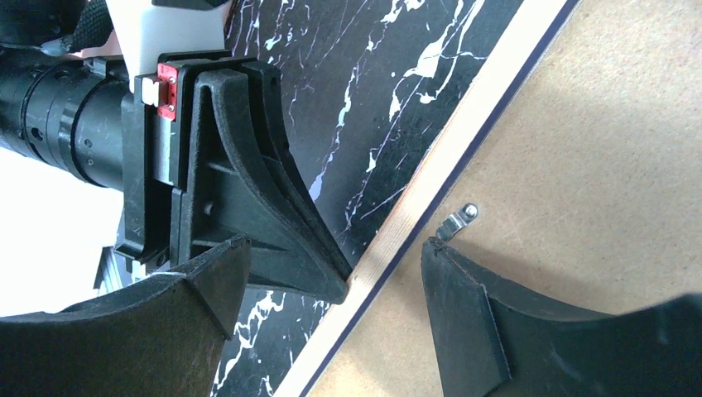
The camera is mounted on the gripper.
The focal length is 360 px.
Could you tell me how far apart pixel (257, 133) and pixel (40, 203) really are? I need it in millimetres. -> Roughly 516mm
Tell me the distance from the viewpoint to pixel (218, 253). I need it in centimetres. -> Roughly 11.9cm
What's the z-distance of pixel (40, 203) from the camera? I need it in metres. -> Roughly 0.501m
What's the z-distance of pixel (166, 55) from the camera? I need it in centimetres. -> Roughly 13.3cm
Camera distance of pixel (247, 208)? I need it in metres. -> Roughly 0.163m
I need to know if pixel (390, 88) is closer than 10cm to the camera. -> Nope
